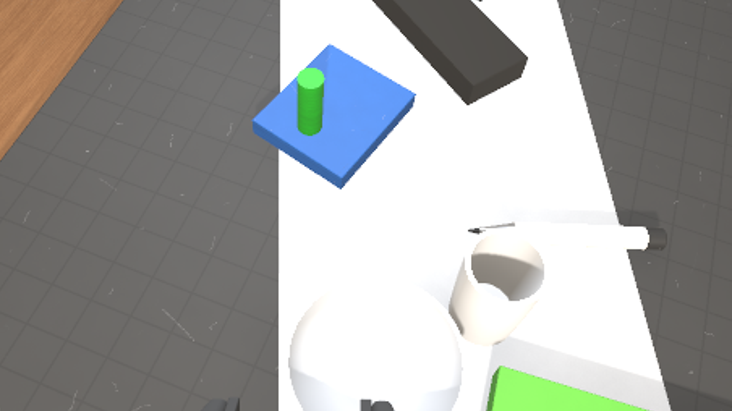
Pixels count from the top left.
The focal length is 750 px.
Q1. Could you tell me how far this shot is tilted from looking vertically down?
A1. approx. 30 degrees

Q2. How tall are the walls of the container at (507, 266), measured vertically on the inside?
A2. approx. 6.4 centimetres

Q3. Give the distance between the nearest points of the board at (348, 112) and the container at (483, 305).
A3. approx. 10.2 centimetres

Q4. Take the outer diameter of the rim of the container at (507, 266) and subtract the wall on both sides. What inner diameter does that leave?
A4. approx. 4.1 centimetres

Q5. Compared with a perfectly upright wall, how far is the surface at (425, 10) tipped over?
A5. approx. 90 degrees

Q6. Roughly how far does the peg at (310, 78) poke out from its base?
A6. approx. 5.2 centimetres

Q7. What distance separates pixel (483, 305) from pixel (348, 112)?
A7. approx. 18.1 centimetres

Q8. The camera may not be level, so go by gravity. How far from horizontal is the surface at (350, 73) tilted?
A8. approx. 0 degrees

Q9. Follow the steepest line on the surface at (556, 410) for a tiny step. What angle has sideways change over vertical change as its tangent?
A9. approx. 90 degrees

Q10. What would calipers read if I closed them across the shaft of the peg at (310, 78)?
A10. approx. 1.8 centimetres

